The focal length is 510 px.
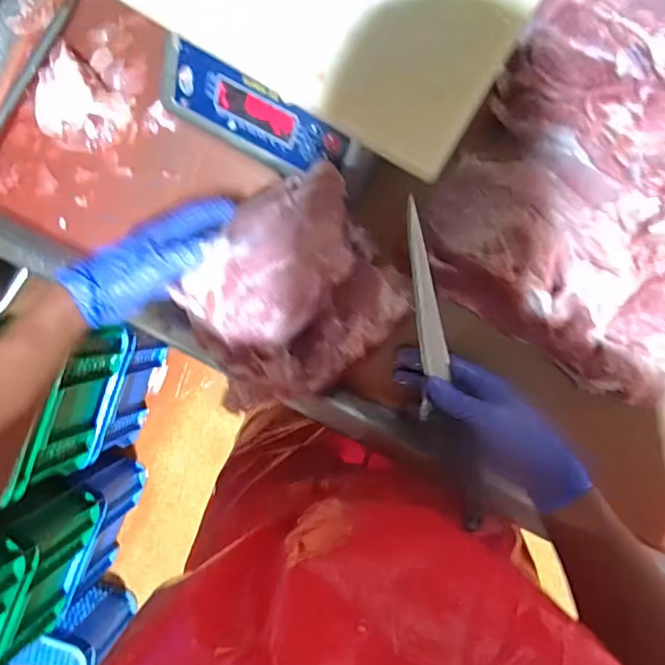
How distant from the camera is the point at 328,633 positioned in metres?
0.246

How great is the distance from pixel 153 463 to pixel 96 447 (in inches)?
9.35

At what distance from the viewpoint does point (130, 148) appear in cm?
54.7

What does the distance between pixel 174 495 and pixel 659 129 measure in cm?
133.9

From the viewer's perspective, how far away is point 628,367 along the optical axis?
0.473m

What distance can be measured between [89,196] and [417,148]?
1.207 feet

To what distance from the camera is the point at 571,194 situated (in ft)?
1.564

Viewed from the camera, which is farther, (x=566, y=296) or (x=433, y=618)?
(x=566, y=296)

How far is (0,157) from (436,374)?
0.521 m

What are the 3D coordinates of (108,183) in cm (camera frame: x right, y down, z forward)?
(-24.2, -16.1, 55.1)

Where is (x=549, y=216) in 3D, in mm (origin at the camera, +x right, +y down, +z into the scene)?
(198, -105, 464)

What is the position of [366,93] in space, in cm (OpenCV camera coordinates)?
(2.6, -18.1, 38.6)

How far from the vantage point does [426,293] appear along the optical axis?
1.447 feet

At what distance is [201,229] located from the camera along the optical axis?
0.455 metres

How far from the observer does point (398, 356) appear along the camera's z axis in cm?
53.1

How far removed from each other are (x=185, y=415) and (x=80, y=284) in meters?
1.079

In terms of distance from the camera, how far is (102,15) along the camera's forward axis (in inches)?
21.61

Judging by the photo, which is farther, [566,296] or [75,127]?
[75,127]

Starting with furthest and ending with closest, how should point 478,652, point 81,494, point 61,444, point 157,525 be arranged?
1. point 157,525
2. point 81,494
3. point 61,444
4. point 478,652

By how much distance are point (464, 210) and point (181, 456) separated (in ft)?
3.818

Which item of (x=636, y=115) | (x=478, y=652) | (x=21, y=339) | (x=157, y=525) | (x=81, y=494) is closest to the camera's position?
(x=478, y=652)

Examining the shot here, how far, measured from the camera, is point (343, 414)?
535 millimetres
